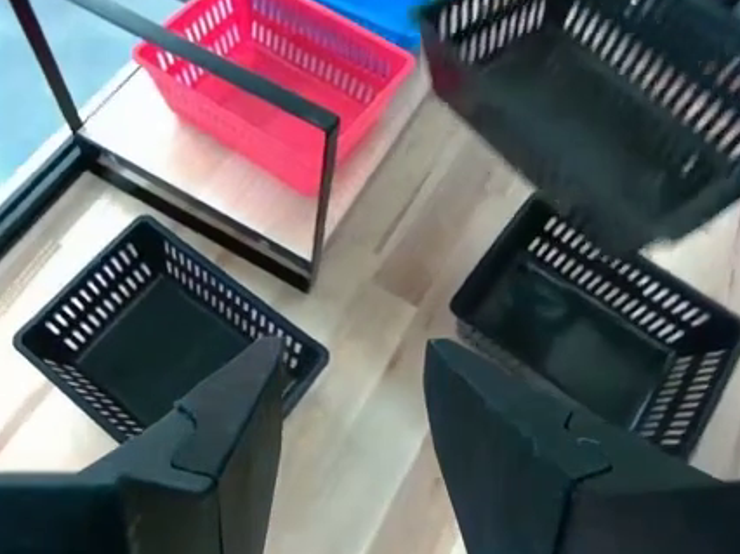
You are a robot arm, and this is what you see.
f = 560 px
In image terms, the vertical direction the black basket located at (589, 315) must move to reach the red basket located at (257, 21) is up.
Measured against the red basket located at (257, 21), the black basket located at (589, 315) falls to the right in the image.
